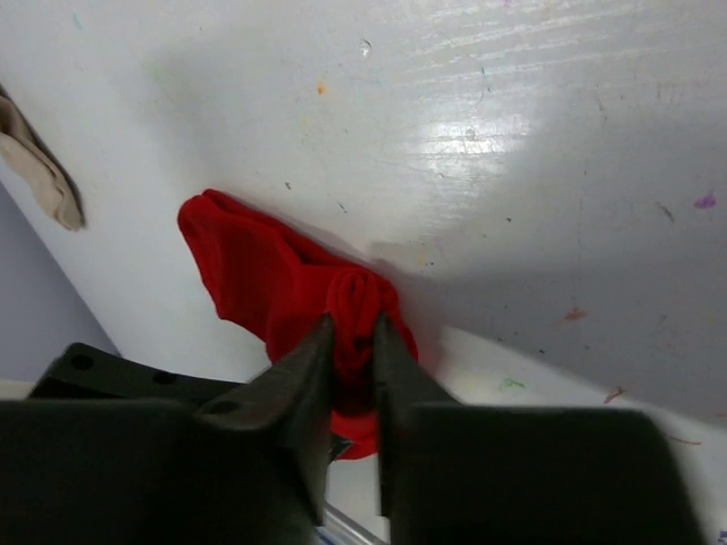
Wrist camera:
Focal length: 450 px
- To guard the beige sock @ column 53, row 195 against a sideways collision with the red sock @ column 270, row 281, on which side of the beige sock @ column 53, row 195 should a bumper go, left or right?
- right
- If the camera focused exactly on the red sock @ column 270, row 281, would the beige sock @ column 53, row 195 be blurred because it lies in front of the focus or behind the focus?
- behind the focus
- From the camera, which is not to the right of the other, the beige sock @ column 53, row 195 or the red sock @ column 270, row 281?
- the beige sock
